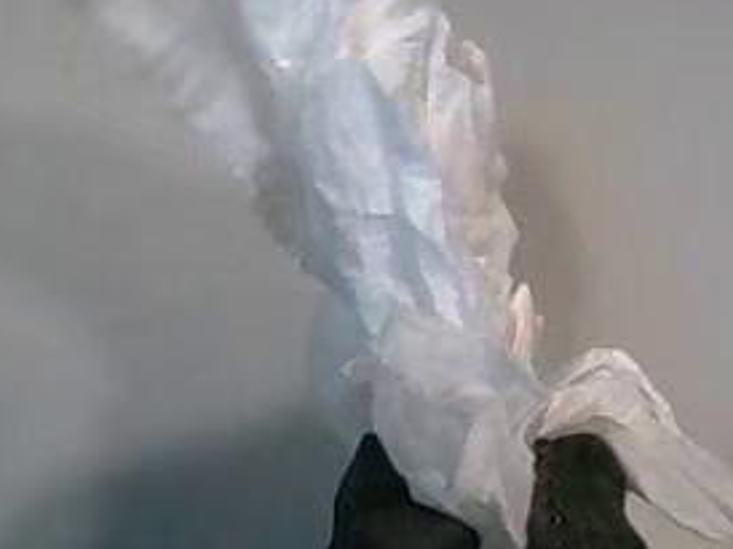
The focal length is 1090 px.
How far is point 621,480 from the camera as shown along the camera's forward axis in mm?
80

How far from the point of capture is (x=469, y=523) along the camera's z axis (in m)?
0.073

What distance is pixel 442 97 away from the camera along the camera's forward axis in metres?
0.104

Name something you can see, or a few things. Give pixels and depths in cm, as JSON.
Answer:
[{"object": "scrunched white tissue", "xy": [343, 162], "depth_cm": 9.5}]

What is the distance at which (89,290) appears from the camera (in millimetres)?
149

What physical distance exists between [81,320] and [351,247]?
0.064 metres

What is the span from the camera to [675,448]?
0.101 m

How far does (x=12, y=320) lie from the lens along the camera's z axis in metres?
0.146

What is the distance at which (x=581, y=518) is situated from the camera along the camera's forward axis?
0.234 ft

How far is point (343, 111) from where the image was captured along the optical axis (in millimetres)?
97

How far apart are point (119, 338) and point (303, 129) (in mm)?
57

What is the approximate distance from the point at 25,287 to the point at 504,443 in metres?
0.092

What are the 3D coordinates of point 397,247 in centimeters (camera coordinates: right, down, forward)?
(0.3, -0.2, 9.3)

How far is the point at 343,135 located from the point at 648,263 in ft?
0.236

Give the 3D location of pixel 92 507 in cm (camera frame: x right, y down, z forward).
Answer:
(-3.2, 2.7, 12.5)
